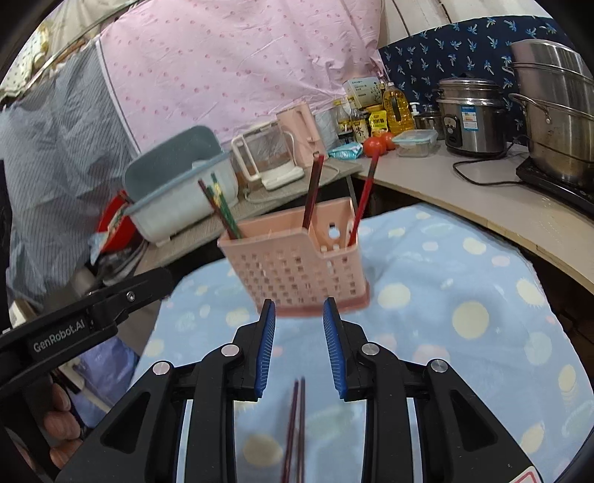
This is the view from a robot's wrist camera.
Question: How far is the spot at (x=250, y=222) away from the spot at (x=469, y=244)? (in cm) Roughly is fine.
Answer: 39 cm or so.

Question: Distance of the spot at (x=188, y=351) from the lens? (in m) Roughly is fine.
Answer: 0.35 m from the camera.

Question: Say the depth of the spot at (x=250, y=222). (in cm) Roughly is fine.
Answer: 35 cm.

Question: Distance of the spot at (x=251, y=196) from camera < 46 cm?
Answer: No.

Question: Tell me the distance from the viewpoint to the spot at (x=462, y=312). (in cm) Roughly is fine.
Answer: It's roughly 24 cm from the lens.

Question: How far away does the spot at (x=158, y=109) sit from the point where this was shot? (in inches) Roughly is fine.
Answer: Close to 27 in.

